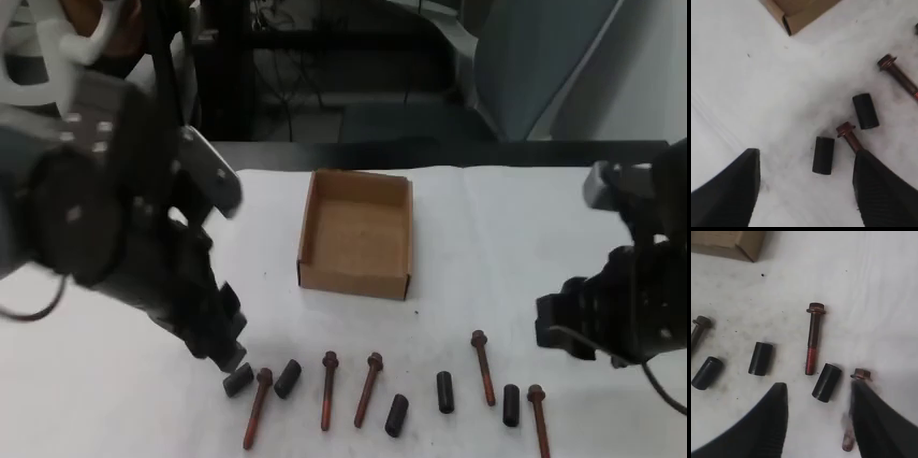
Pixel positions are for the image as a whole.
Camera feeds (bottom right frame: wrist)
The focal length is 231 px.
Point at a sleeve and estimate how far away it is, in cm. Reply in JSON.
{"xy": [827, 381], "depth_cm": 21.7}
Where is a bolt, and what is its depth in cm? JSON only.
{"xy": [814, 338], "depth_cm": 23.4}
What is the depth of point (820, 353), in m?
0.237
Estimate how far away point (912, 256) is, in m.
0.233
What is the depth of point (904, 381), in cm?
21.4
